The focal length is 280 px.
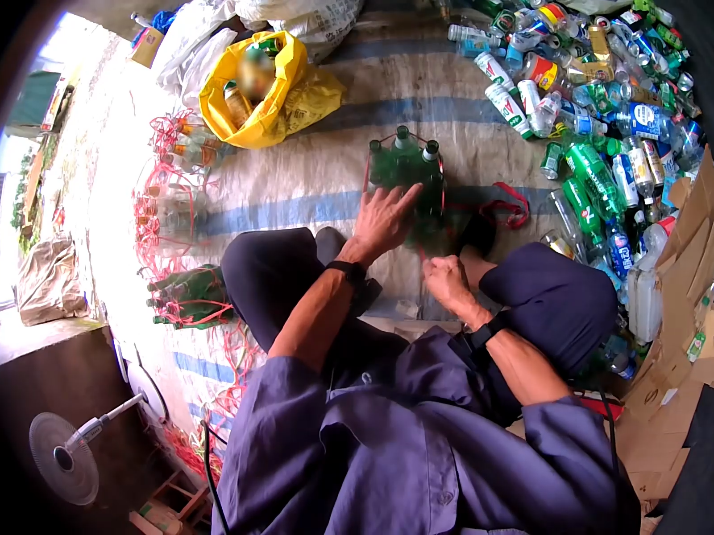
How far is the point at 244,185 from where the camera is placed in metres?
0.89

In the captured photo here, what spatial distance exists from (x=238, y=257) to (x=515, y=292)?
0.48 metres

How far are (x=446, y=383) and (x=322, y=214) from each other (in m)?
0.61

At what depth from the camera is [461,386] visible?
371mm

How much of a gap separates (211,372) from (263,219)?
0.70 metres

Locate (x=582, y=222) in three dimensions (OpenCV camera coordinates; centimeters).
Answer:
(62.4, -13.1, 57.4)

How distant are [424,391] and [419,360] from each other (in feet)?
0.17

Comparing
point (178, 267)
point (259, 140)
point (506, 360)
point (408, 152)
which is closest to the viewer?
point (506, 360)

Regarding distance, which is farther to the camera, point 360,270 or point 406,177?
point 406,177

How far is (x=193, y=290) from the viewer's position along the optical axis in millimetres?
806

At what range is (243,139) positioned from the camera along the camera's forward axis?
2.150 ft

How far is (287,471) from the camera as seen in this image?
188mm

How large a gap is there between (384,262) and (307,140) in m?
0.47

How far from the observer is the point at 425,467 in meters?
0.19

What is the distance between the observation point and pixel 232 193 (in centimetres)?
91.5

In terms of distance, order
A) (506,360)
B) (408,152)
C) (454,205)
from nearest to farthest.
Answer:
(506,360) → (408,152) → (454,205)

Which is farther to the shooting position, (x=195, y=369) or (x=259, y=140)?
(x=195, y=369)

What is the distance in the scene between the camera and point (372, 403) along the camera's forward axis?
305 mm

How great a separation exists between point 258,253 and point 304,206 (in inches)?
19.20

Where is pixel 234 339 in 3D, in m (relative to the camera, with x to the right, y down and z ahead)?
(-0.478, 0.271, 0.962)

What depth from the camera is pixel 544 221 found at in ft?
2.25

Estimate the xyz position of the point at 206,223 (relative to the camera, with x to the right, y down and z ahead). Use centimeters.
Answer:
(-59.4, -16.8, 94.9)

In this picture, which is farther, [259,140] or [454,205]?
[454,205]
